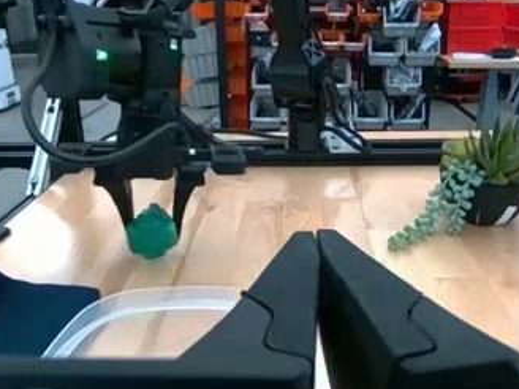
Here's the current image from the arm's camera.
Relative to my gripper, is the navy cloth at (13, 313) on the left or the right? left
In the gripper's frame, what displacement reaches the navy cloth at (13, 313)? 20.0 cm to the left, 18.9 cm down and 22.6 cm forward
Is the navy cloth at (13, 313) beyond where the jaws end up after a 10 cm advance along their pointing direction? Yes
